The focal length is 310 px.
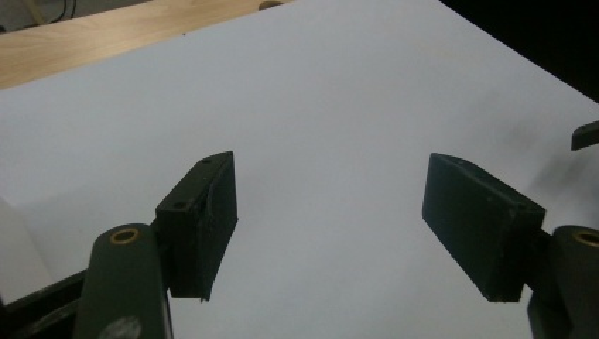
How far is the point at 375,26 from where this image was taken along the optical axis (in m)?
0.420

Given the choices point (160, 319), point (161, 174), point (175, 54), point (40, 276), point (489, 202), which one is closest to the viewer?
point (160, 319)

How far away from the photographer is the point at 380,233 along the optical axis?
251 millimetres

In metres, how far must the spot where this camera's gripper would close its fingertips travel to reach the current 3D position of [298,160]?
0.166

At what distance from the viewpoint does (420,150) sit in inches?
12.27

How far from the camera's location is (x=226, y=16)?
412mm

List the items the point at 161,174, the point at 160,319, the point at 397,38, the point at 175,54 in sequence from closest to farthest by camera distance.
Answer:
the point at 160,319 → the point at 161,174 → the point at 175,54 → the point at 397,38

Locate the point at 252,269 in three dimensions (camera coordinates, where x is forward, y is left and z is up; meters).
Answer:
(0.218, 0.034, -0.071)

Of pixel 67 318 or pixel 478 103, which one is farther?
pixel 478 103

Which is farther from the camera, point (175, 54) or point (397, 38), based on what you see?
point (397, 38)

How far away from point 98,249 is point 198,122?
228mm

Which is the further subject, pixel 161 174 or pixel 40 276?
pixel 161 174

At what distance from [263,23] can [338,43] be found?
9.6 centimetres

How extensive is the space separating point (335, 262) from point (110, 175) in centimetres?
18.7

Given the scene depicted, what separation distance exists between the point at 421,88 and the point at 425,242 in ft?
0.649

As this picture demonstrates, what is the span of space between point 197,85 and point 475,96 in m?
0.327

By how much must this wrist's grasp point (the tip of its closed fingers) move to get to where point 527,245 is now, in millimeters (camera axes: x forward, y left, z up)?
(-40, -44, -16)

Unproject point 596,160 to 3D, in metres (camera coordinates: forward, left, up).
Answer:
(0.352, -0.343, 0.011)

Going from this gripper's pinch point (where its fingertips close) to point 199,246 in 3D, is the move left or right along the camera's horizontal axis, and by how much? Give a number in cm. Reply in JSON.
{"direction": "left", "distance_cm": 3.4}

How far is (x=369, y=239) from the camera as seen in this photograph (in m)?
0.247

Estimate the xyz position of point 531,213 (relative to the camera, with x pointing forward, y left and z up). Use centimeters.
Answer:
(6.9, -5.3, -1.0)

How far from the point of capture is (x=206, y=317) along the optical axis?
0.198 meters

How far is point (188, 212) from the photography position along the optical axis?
2.75 inches

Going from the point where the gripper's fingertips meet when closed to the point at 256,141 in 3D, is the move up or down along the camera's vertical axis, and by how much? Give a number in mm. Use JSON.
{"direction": "up", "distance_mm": 27}

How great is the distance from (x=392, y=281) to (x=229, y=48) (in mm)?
287

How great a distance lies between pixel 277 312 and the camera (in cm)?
20.6

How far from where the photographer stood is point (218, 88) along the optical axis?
307 millimetres
